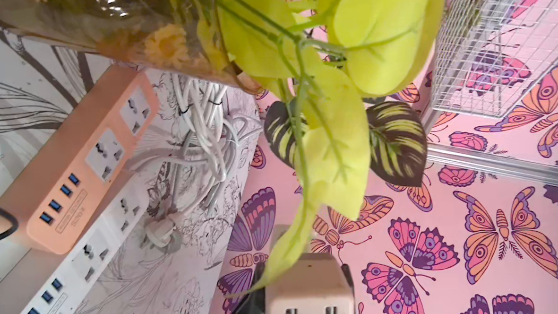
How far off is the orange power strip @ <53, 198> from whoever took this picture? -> 229 millimetres.
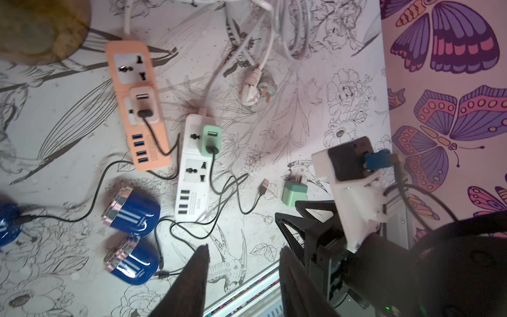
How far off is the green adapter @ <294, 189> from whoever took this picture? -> 356 millimetres.
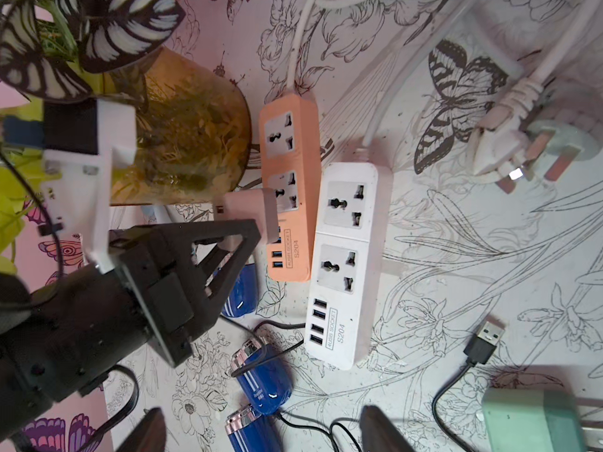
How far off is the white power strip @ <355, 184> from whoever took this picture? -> 248 millimetres.
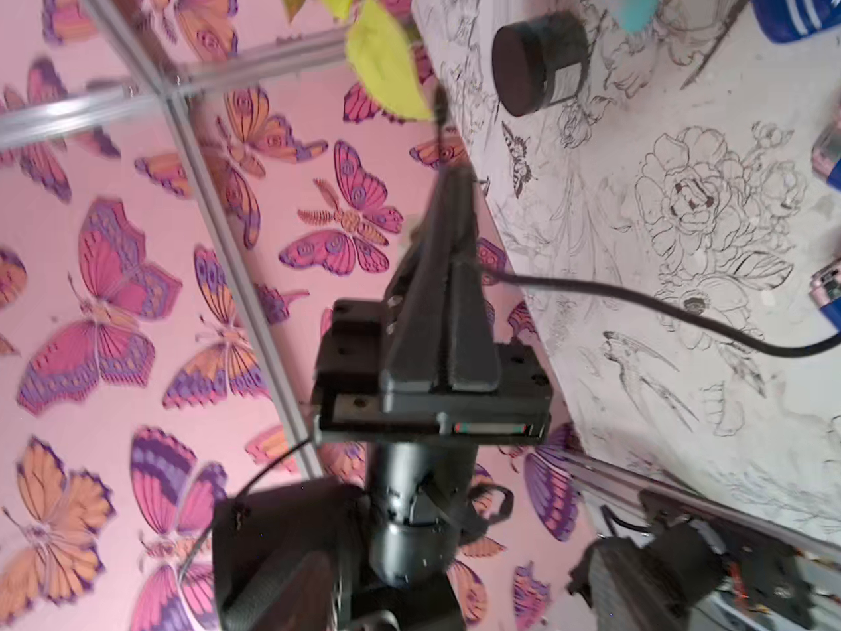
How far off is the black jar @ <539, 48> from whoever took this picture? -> 369 millimetres.
